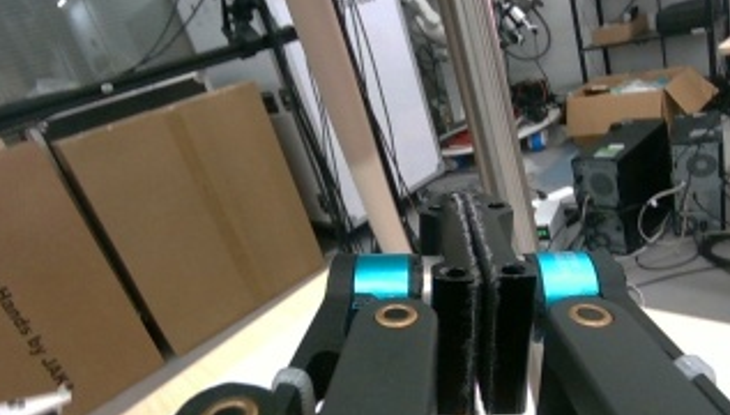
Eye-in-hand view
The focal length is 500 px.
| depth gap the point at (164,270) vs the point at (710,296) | 0.6 m |
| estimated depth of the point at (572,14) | 2.9 m |
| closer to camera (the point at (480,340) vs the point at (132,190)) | the point at (480,340) |
